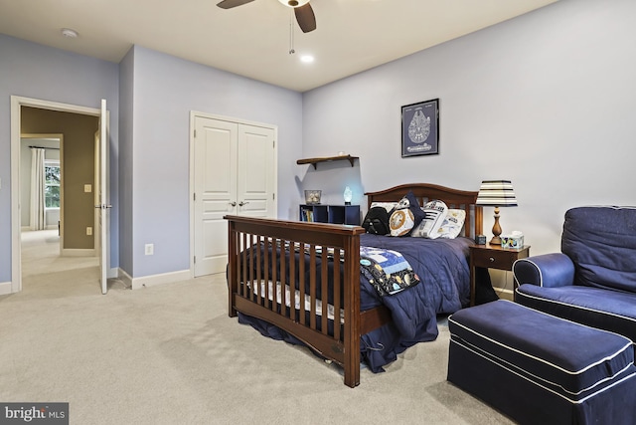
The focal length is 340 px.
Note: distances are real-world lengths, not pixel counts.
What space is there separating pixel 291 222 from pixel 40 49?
3.73m

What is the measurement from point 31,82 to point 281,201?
10.5ft

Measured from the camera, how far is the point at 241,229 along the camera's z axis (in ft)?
9.09

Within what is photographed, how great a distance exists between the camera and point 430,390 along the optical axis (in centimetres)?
178

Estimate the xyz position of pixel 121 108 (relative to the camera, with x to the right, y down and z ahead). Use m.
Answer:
(-2.39, -1.26, 4.15)

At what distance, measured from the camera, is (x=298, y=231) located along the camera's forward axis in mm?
2131

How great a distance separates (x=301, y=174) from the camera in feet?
17.7

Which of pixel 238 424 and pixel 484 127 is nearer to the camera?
pixel 238 424

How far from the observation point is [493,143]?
3.25 meters

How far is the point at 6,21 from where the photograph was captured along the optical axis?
127 inches

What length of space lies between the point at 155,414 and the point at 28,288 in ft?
10.7

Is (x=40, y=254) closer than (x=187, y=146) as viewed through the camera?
No

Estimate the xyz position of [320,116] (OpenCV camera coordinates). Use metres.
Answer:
(0.04, -1.42, 5.06)

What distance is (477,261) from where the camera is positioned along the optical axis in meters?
2.87

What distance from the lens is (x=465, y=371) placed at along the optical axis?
1.75 m

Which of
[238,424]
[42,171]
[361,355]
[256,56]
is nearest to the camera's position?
[238,424]

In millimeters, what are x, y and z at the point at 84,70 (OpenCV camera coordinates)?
(-2744, -1673, 4016)

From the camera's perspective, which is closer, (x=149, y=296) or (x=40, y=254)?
(x=149, y=296)

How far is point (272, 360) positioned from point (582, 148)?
9.35 feet

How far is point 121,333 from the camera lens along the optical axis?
2.52 meters

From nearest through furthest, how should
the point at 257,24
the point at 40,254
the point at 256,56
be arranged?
the point at 257,24 → the point at 256,56 → the point at 40,254

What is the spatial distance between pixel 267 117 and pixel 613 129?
386cm

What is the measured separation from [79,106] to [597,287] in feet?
17.1
